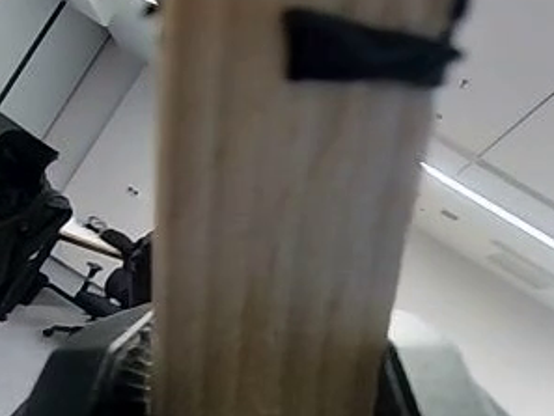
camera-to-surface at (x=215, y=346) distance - 7 centimetres
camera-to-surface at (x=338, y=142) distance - 6 centimetres
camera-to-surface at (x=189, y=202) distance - 6 centimetres
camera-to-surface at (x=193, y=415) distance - 7 centimetres
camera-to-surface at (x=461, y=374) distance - 7 centimetres
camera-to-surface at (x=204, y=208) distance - 6 centimetres
